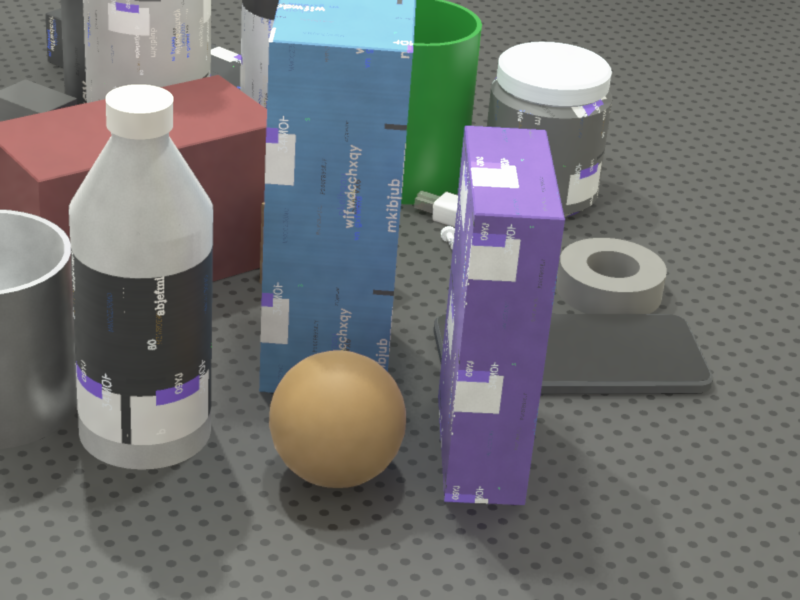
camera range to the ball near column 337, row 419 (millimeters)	750
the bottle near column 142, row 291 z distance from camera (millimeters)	739
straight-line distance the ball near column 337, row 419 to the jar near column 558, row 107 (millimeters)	332
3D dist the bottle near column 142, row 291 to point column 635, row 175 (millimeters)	468
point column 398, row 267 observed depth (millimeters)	977
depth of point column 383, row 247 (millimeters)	807
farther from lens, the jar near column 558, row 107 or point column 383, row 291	jar near column 558, row 107
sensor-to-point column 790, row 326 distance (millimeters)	950
